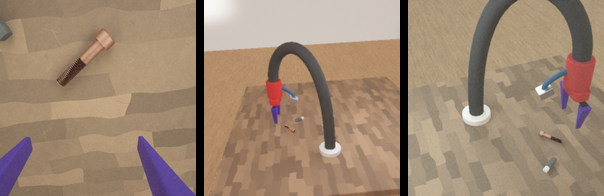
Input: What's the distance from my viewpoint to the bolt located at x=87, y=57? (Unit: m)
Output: 0.141 m.
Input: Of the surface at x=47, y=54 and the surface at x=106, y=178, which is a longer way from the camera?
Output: The surface at x=106, y=178.
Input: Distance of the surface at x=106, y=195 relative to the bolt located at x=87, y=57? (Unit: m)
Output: 0.228 m.
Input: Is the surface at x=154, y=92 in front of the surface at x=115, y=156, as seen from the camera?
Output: Yes.
